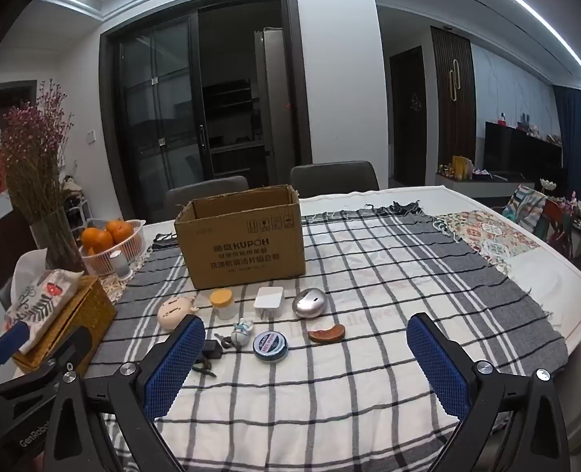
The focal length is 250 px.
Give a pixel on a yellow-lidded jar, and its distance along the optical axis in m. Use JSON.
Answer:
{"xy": [224, 304], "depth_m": 0.379}

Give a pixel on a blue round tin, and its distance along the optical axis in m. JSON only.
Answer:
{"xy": [270, 346], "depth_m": 0.312}

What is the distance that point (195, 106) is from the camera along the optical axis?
1487 millimetres

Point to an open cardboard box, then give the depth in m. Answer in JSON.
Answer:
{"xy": [243, 241], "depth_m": 0.428}

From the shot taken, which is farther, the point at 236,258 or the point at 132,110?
the point at 132,110

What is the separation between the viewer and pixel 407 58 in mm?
2461

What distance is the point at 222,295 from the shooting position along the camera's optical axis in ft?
1.288

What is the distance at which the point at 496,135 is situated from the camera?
2.183m

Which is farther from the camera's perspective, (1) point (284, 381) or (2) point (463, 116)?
(2) point (463, 116)

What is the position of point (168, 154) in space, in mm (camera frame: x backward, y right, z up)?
(-1628, -935, 619)

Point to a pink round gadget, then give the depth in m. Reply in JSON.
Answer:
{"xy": [174, 313], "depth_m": 0.365}

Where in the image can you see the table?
[559, 285]

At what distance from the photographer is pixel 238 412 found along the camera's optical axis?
9.35 inches

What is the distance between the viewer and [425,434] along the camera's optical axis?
0.566ft

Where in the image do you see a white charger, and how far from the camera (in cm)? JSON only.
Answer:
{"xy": [269, 302], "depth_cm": 39.1}

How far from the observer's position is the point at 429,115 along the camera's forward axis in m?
2.443

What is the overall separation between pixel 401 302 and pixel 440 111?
2.864m

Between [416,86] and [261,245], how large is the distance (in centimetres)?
338.7

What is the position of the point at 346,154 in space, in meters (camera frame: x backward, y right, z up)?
(-1.666, 0.400, 0.587)

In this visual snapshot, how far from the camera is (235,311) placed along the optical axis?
1.317 feet

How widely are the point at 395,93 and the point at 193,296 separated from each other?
403.7 cm

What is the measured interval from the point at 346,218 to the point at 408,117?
10.575ft

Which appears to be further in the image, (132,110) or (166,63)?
(132,110)
